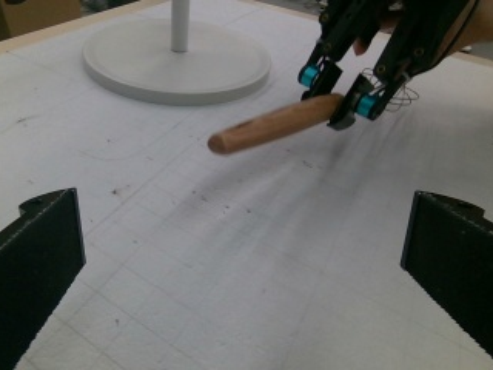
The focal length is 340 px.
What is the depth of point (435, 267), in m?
0.071
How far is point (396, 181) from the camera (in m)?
0.263
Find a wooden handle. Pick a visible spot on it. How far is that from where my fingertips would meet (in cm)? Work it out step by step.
Where the fingertips would meet: pixel (238, 207), depth ~ 11.4 cm
Wooden handle: pixel (285, 121), depth ~ 21.8 cm
Forward = object depth - fingertip depth = 21.8 - 11.4 = 10.4 cm
Right of the fingertips ~ 4.0 cm
Down from the fingertips ~ -4.9 cm
Distance = sqrt(forward**2 + right**2 + down**2) = sqrt(10.4**2 + 4.0**2 + (-4.9)**2) = 12.2 cm
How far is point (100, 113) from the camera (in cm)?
29.3
